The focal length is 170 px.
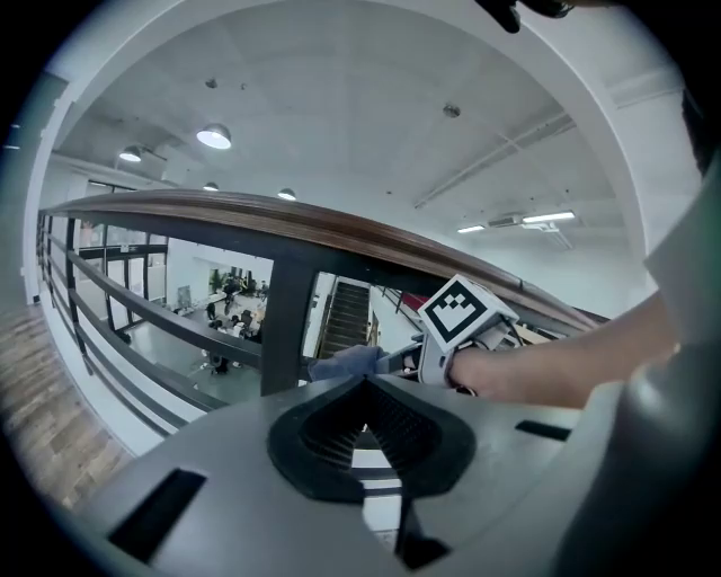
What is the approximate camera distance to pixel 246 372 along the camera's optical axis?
402.7cm

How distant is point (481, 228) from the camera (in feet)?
14.488

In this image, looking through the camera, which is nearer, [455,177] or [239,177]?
[455,177]

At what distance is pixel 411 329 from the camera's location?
8.892 ft

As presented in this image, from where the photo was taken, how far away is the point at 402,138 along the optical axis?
9.344ft

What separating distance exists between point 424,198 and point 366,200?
209.2cm

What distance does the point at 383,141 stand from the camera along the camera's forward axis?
3.125 m

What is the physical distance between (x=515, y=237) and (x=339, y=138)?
6.024 meters

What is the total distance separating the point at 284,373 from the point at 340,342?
4785 mm

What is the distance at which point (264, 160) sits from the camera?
4.253 meters

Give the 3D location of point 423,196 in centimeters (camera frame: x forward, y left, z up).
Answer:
(524.2, -199.3, 319.9)

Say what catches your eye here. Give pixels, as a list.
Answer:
- cloth (347, 364)

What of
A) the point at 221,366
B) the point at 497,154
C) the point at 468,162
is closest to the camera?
the point at 497,154

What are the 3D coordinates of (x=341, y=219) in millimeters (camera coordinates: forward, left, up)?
(208, 29, 91)

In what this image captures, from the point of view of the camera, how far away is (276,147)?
11.845 ft

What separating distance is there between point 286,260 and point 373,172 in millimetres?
5683

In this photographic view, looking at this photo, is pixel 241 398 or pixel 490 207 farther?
pixel 490 207

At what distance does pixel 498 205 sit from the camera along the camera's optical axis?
12.085 ft
